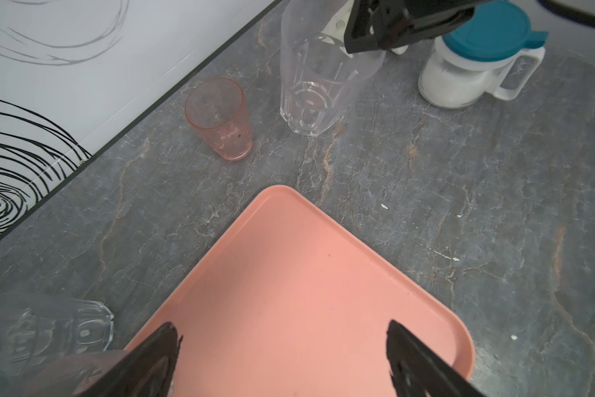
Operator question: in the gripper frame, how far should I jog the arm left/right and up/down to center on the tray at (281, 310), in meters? 0.001 meters right and 0.123 meters down
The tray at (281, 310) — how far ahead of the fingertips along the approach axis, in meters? about 0.113 meters
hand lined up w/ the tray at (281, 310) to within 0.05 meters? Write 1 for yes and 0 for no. 0
